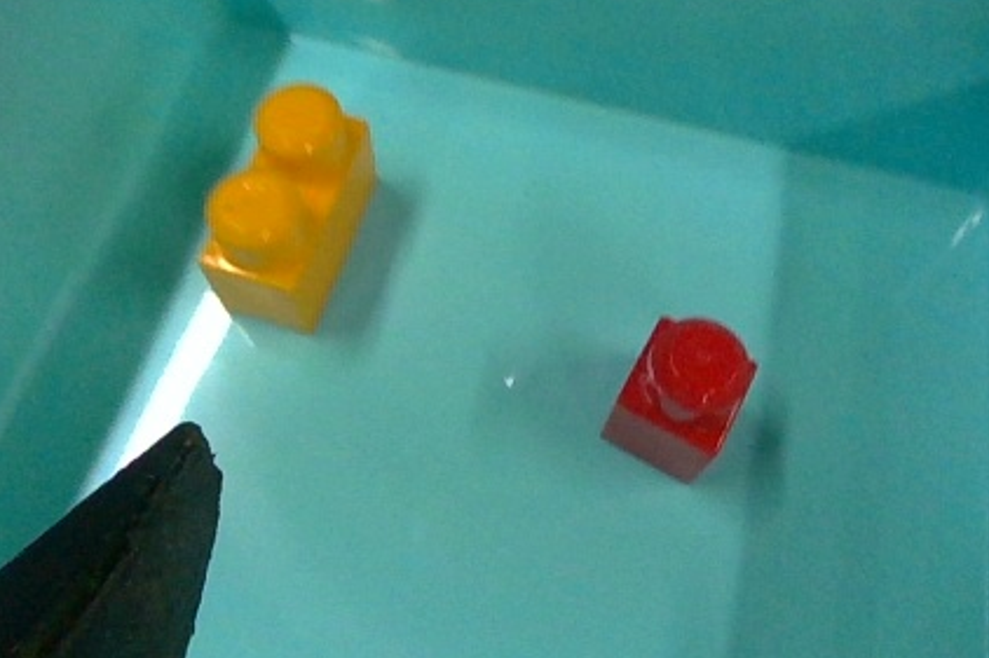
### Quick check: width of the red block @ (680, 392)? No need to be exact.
31 mm.

